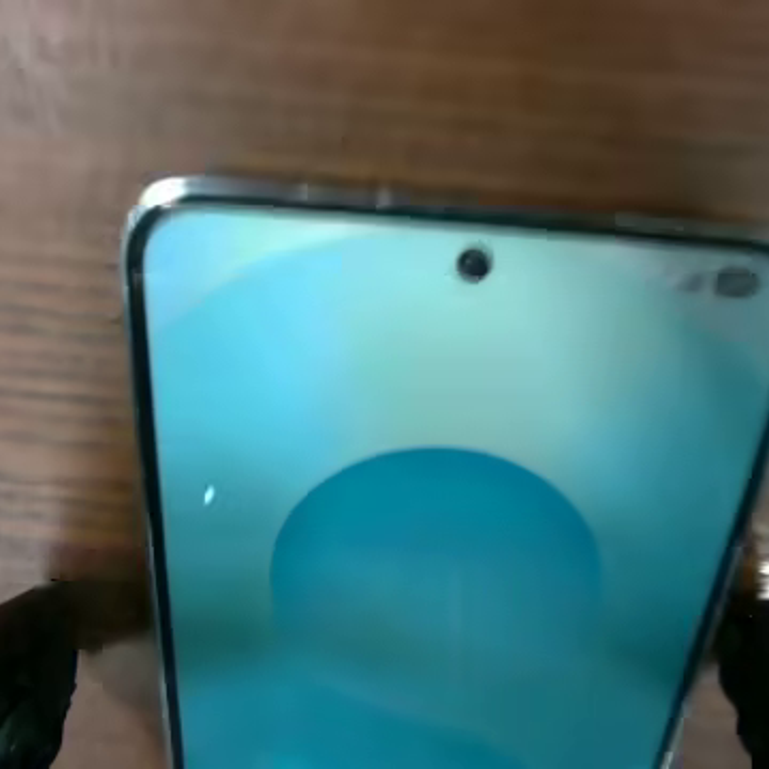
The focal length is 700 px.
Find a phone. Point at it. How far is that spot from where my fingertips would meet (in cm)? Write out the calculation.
Where the fingertips would meet: at (404, 631), depth ≈ 9.5 cm
Phone: at (464, 394), depth ≈ 7.6 cm
Forward = object depth - fingertip depth = 7.6 - 9.5 = -1.9 cm
Right of the fingertips ≈ 0.7 cm
Down from the fingertips ≈ -3.3 cm
Distance = √(forward² + right² + down²) = √((-1.9)² + 0.7² + (-3.3)²) = 3.9 cm
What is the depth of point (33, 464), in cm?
8.9
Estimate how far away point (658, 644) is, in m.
0.09
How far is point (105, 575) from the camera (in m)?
0.10
